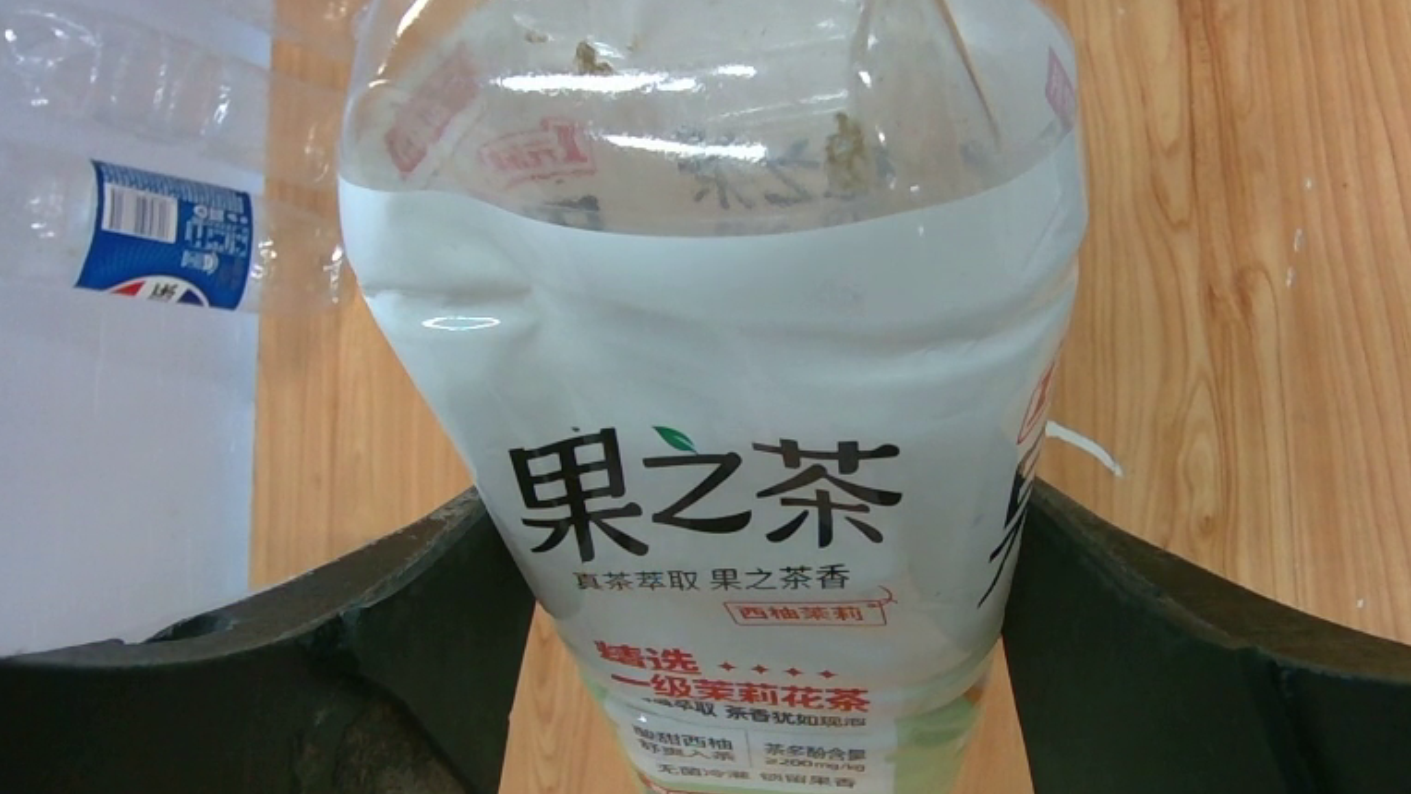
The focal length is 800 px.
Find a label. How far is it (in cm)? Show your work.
Position in the image: (168, 255)
Opposite edges: (155, 299), (178, 178)
Apparent span = √((178 - 155)² + (299 - 178)²) = 123 px
True span ≈ 7.0 cm
Distance = focal length × true span / apparent span = 800 × 7.0 / 123 = 45.5 cm
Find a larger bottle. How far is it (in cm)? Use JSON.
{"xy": [713, 191], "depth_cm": 7.6}
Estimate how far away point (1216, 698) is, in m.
0.074
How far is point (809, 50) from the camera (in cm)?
8.3
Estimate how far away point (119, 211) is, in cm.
41.8
